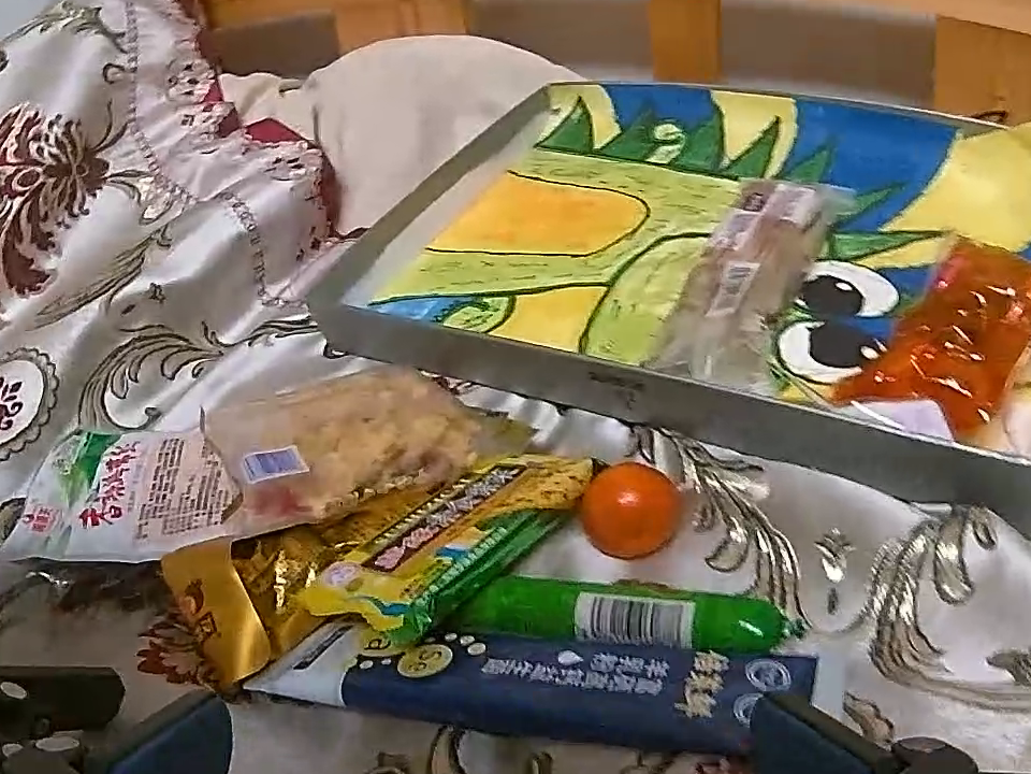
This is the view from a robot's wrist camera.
> Determine the physical width of the small orange fruit at (633, 506). Answer in cm.
3 cm
> What depth would a depth sensor at the camera report for the small orange fruit at (633, 506)?
[A] 48 cm
[B] 26 cm
B
